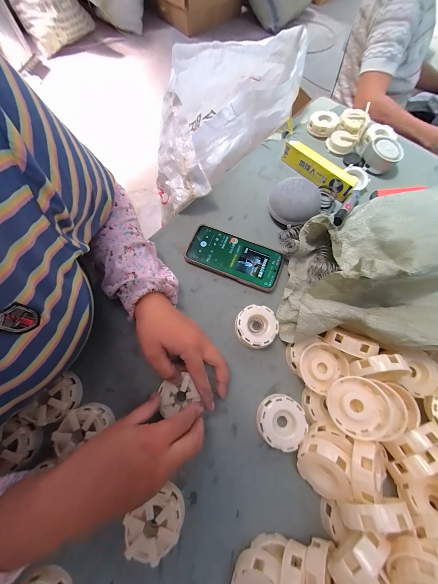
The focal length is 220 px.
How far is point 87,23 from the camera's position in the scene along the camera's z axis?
5.722ft

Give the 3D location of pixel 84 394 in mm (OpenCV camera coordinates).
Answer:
(-193, 148, 315)

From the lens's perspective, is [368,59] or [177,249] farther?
[368,59]

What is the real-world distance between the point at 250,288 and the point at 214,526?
1.061 feet

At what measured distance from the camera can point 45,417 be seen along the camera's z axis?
0.919ft

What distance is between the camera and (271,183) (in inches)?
17.70

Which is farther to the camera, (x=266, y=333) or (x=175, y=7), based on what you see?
(x=175, y=7)

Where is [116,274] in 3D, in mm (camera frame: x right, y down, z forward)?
(-143, -24, 306)

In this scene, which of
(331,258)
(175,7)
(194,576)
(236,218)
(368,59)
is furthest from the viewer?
(175,7)

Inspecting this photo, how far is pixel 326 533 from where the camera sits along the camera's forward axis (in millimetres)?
264

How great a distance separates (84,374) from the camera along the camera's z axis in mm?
324

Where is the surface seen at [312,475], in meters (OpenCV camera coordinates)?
(0.116, 0.228, 0.272)

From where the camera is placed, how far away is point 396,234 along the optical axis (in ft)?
1.031

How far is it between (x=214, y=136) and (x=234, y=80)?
0.160 metres

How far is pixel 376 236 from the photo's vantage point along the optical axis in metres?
0.345

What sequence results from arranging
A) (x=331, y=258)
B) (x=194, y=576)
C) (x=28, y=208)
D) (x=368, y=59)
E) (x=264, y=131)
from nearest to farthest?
(x=28, y=208), (x=194, y=576), (x=331, y=258), (x=264, y=131), (x=368, y=59)

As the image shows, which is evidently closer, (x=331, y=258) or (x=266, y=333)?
(x=266, y=333)

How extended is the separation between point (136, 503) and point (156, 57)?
2.611 metres

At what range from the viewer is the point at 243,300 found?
369mm

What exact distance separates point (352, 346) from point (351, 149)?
444mm

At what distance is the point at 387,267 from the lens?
0.274 meters

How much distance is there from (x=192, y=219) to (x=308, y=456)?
16.01 inches

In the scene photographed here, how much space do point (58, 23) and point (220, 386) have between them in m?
2.710
